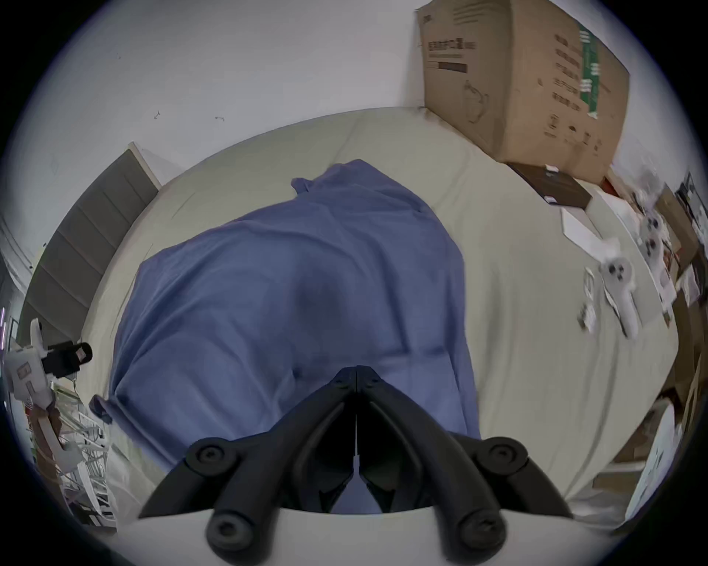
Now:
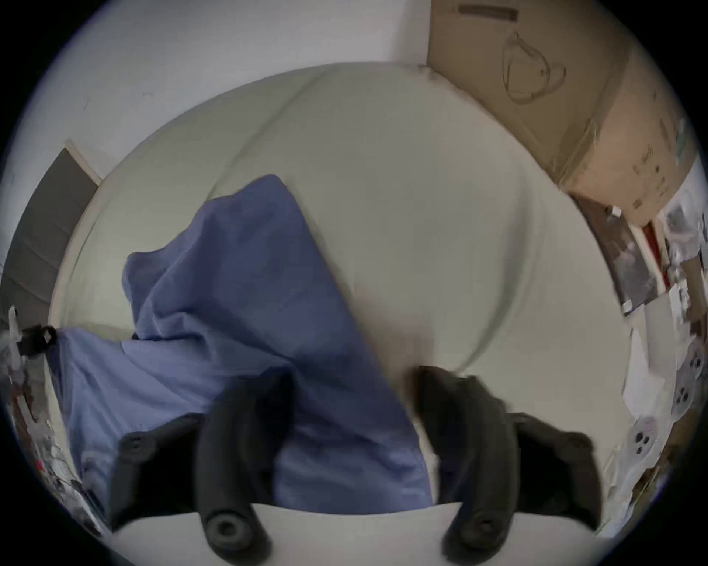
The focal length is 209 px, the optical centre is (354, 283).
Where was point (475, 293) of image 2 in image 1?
[439, 185]
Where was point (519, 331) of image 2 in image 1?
[461, 195]
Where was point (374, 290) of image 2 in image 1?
[403, 185]
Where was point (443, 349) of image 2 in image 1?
[429, 196]
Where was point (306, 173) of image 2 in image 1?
[370, 160]
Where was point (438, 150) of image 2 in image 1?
[425, 151]
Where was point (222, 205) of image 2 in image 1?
[335, 167]
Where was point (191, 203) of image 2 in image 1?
[310, 171]
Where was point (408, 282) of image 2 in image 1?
[414, 183]
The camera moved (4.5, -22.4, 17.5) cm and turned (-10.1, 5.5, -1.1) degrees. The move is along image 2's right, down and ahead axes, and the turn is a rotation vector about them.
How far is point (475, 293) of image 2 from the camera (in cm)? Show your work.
Same point in image 1: (439, 185)
Lens distortion: too large to triangulate
Depth ≈ 11.7 cm
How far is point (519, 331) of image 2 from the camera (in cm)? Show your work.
Same point in image 1: (461, 195)
Lens distortion: too large to triangulate
Depth ≈ 10.6 cm
